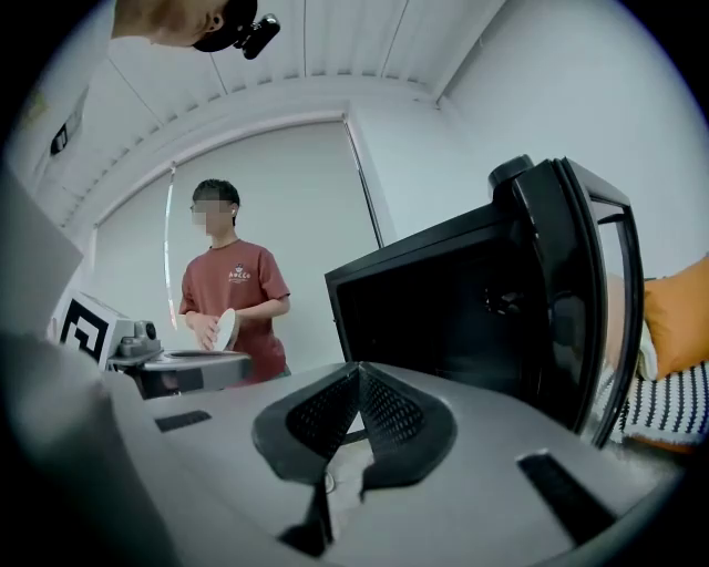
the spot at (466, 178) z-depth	42.8 in
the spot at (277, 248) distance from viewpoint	39.5 in
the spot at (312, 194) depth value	42.4 in
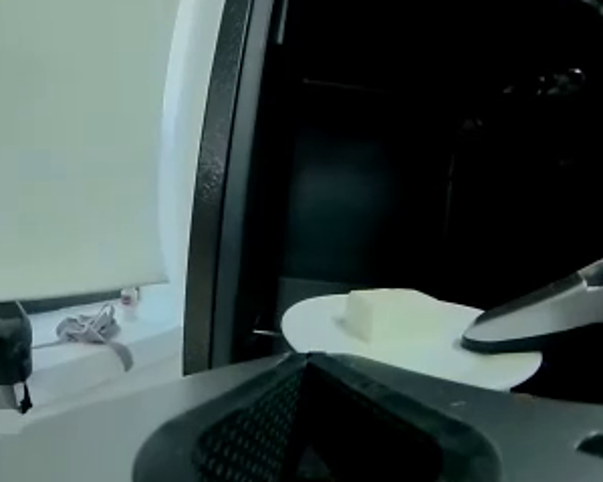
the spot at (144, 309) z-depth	34.8 in
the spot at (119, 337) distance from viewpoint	28.5 in
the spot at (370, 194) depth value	19.4 in
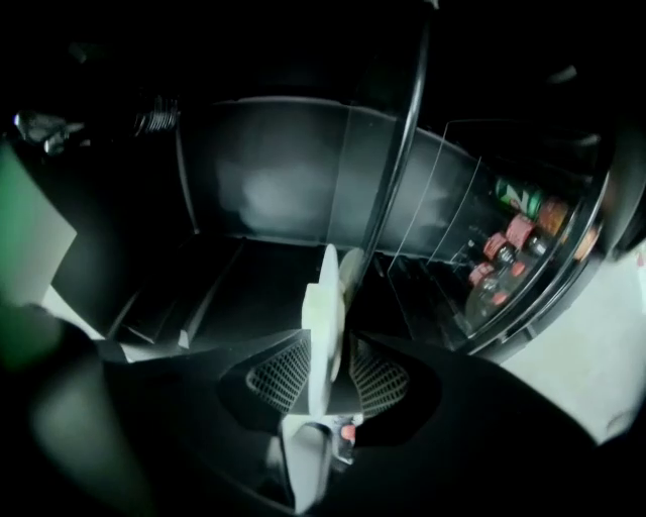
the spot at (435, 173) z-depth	9.9 in
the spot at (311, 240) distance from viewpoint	13.2 in
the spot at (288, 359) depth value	2.9 in
